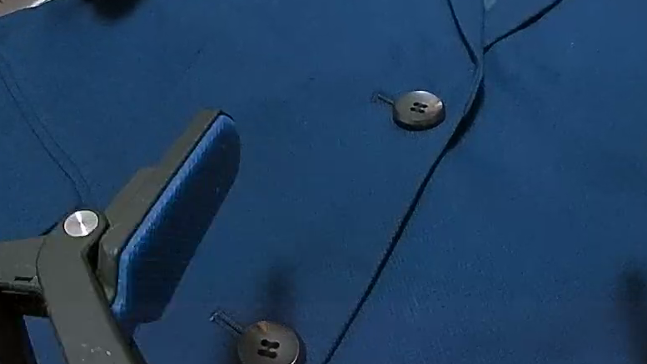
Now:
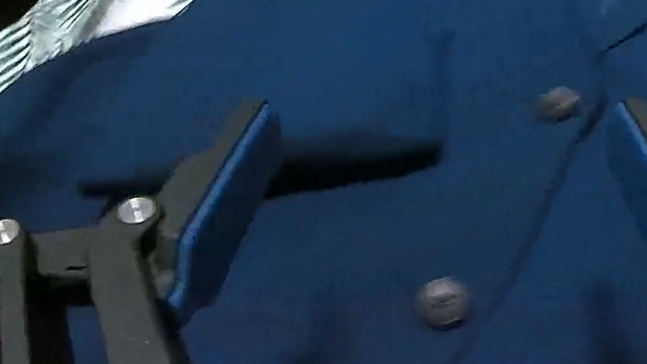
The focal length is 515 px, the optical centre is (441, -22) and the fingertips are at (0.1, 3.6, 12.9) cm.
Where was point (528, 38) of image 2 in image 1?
[400, 33]
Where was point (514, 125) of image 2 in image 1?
[375, 131]
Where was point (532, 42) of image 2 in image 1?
[405, 38]
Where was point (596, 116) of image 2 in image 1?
[468, 121]
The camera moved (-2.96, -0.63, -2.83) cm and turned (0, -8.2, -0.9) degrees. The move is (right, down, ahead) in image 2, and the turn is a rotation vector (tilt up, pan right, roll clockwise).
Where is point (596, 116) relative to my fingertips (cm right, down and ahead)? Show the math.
Match in image 1: (468, 121)
Lens distortion: too large to triangulate
Estimated depth ≈ 19.5 cm
Right of the camera ≈ 6.2 cm
Down from the camera ≈ 5.5 cm
Offset = (right, down, depth) - fingertips = (6.2, 5.5, 19.5) - (0.1, 3.6, 12.9) = (6.1, 1.9, 6.6) cm
If I closed now, would that point be between the fingertips? no
